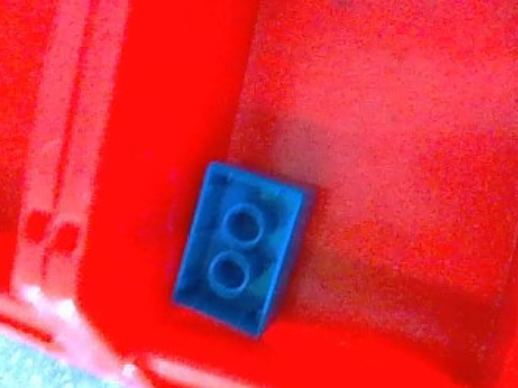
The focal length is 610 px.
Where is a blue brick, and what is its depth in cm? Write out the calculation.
Location: (247, 228)
Endpoints: (218, 319), (262, 176)
Size in the image = √((262 − 218)² + (319 − 176)²) = 150 px
Real size ≈ 4.7 cm
Distance = focal length × real size / size in the image = 610 × 4.7 / 150 = 19.1 cm
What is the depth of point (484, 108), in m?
0.18
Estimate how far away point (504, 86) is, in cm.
18.2
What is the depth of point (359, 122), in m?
0.20
